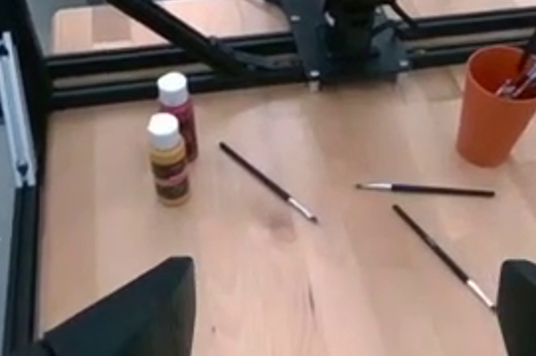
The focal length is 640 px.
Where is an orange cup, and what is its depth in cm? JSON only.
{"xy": [497, 115], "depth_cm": 61.8}
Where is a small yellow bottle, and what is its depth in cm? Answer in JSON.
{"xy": [167, 149], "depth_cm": 57.6}
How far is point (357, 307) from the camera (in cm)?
56.8
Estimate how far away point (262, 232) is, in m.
0.616
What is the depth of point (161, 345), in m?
0.085
